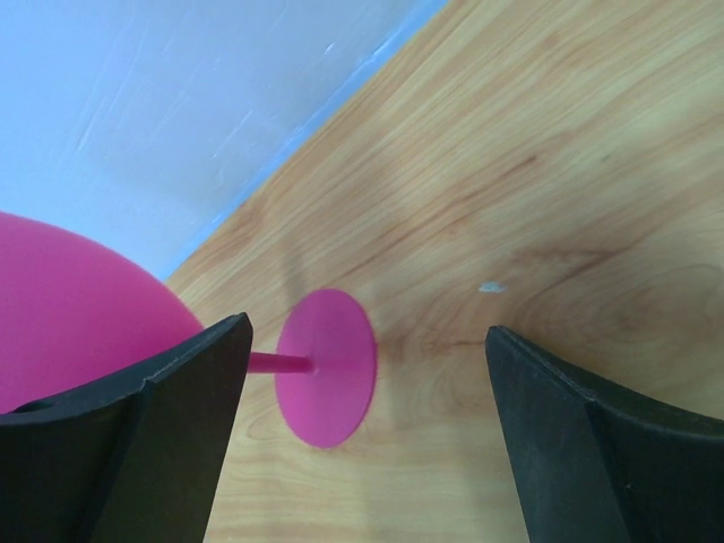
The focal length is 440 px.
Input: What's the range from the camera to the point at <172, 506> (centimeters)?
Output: 9 cm.
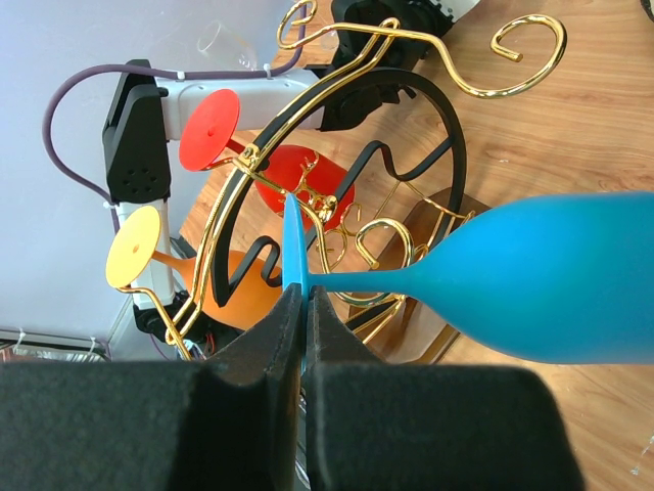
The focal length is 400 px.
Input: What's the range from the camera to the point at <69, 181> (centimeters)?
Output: 76 cm.
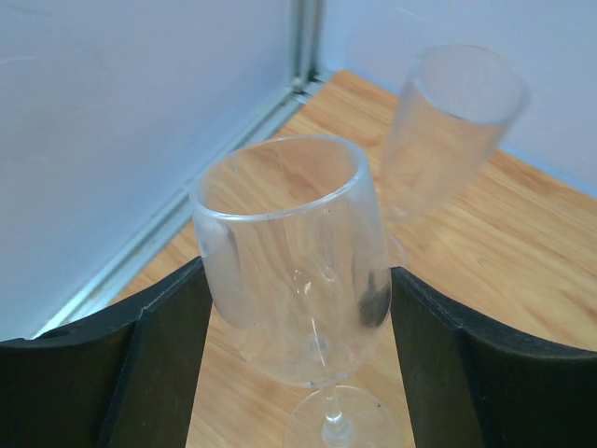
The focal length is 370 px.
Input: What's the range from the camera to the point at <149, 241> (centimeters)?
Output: 36 cm.
